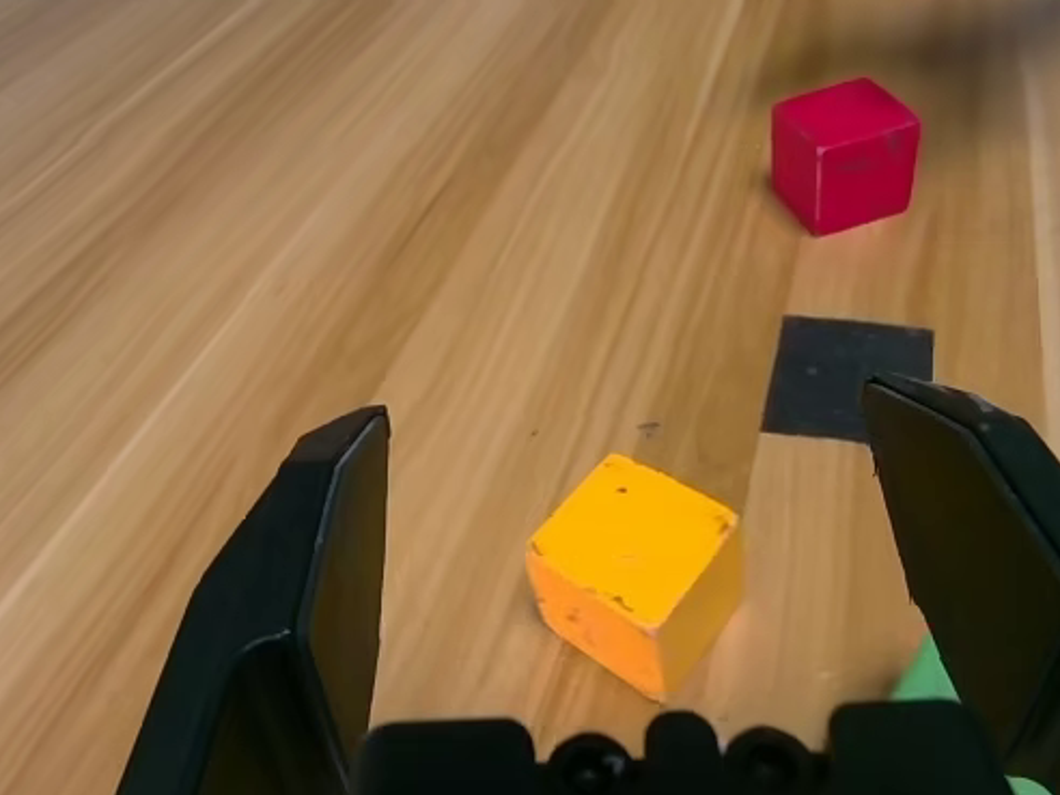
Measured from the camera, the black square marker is 28.8 centimeters away.
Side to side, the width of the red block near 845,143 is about 5.7 centimeters.
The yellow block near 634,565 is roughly 5.2 centimeters across.
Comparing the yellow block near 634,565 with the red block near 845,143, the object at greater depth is the red block.
